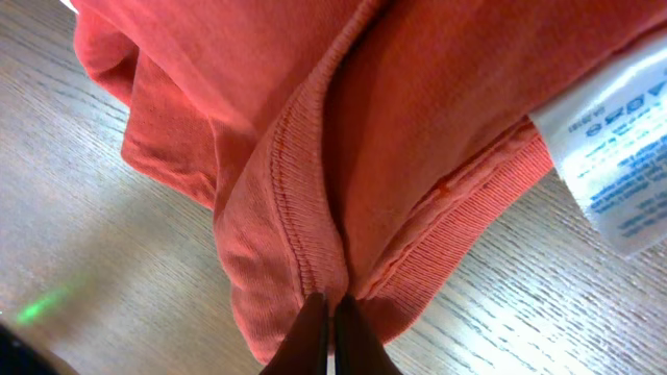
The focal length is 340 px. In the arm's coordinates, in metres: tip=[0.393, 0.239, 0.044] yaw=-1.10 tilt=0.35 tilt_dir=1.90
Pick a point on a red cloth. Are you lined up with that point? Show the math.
Red cloth: at (327, 113)
Where the gripper would land: (374, 226)
Gap right in the picture ~ -0.008 m
Gap up in the picture ~ 0.051 m
Picture right, in the arm's axes = (cos(yaw), sin(yaw)) = (cos(-1.10), sin(-1.10)) = (0.454, -0.891)
Picture up, in the arm's axes = (-sin(yaw), cos(yaw)) = (0.891, 0.454)
Move = gap right * picture right + gap up * picture up = -0.008 * (0.454, -0.891) + 0.051 * (0.891, 0.454) = (0.042, 0.030) m
Target = tip + move = (0.393, 0.239) + (0.042, 0.030) = (0.435, 0.269) m
Distance to move = sqrt(0.042**2 + 0.030**2) = 0.052 m
Lined up (within 0.02 m)? 0.052 >= 0.02, so no
